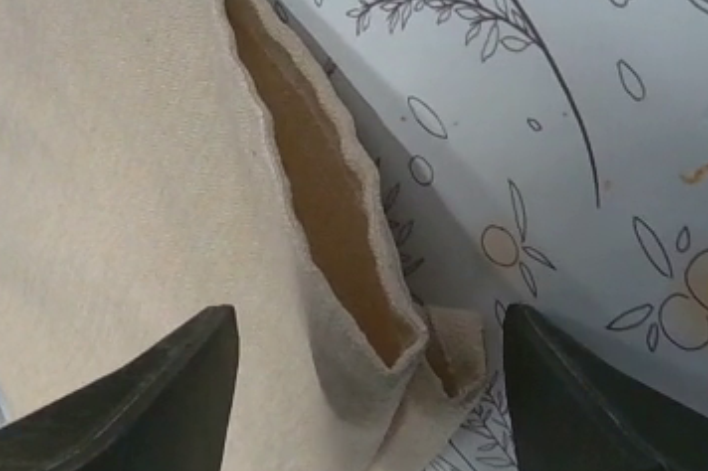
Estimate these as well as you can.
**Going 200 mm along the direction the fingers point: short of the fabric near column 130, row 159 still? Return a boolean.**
false

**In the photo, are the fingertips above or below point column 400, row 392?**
above

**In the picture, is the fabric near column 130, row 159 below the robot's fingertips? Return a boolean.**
false

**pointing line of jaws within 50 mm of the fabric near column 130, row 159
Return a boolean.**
false

